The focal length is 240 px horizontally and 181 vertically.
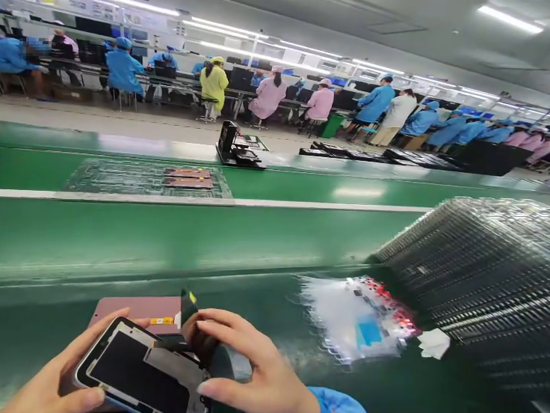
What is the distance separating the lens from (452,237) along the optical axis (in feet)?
1.83

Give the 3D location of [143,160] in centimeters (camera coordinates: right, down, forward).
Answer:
(-49.7, -22.9, 81.5)

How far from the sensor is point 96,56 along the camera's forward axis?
9.815 feet

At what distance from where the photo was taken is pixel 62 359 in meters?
0.20

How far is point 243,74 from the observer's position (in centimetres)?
391.7

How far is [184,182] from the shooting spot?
0.76 m

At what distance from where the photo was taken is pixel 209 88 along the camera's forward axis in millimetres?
3363

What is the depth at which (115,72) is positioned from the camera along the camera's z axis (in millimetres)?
2728

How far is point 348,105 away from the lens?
17.172ft

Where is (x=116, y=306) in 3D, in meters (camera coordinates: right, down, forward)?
(-0.260, 0.219, 0.358)

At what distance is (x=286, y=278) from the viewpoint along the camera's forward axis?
53.1cm

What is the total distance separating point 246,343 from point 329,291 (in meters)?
0.33

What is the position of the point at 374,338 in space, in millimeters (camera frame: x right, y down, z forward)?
(175, 315, 473)
